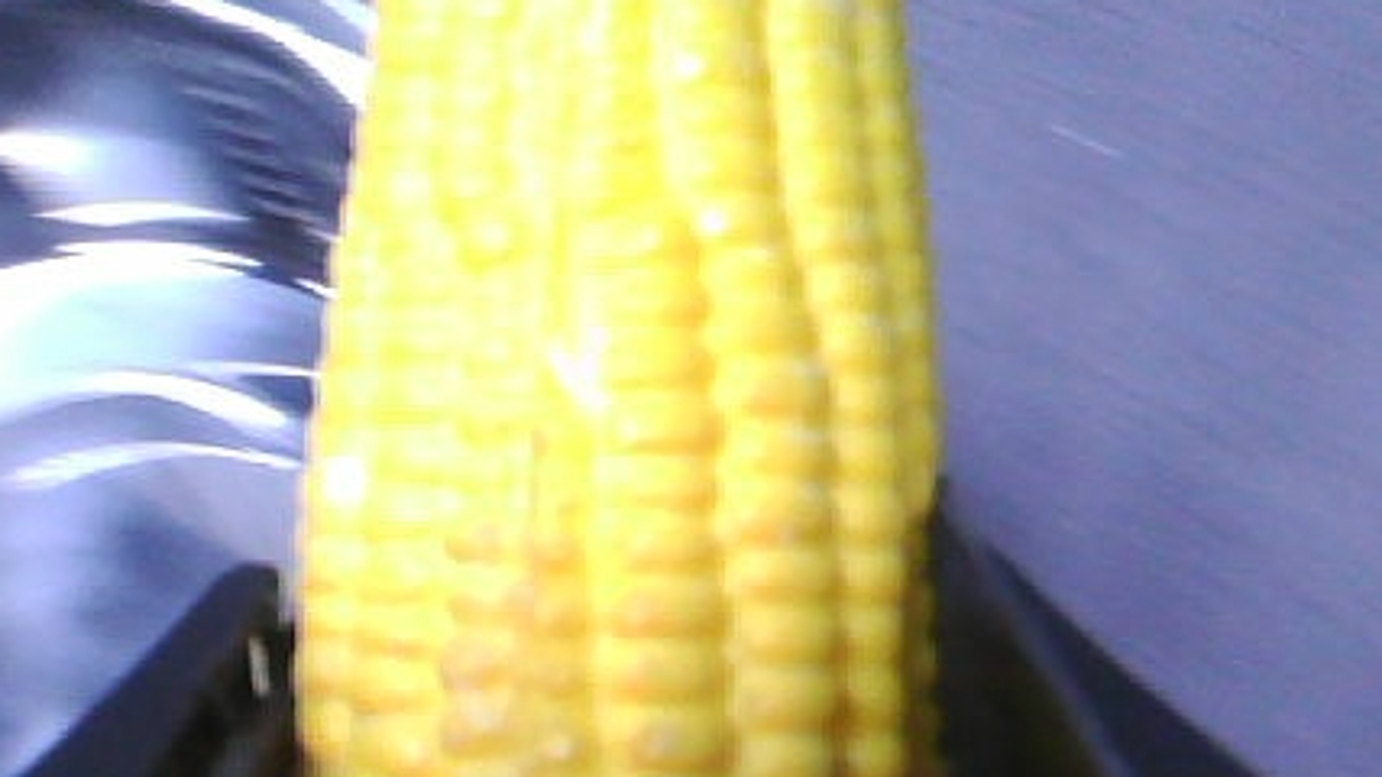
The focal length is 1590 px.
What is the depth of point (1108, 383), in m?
0.35
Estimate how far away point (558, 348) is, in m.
0.09
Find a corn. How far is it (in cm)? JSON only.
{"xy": [619, 730], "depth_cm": 8.4}
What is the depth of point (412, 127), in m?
0.10
